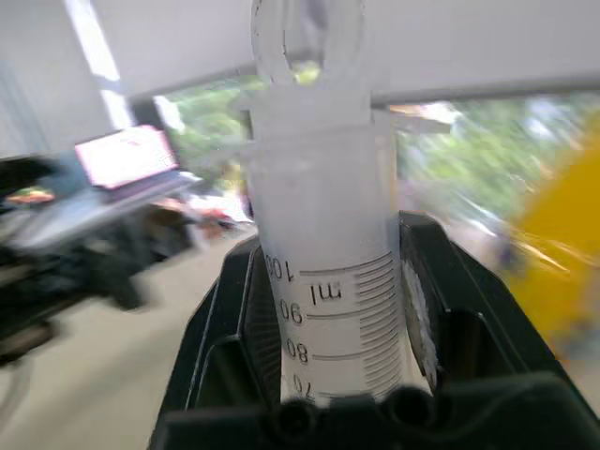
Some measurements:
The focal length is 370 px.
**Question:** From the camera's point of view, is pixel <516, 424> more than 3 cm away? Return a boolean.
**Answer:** true

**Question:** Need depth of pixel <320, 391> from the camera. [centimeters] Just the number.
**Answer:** 8.7

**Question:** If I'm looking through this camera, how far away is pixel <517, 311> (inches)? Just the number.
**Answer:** 2.5

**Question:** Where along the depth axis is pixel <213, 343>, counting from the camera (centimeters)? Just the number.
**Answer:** 6.2

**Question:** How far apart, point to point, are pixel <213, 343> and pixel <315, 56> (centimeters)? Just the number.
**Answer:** 5.9

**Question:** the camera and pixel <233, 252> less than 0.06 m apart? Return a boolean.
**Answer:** false

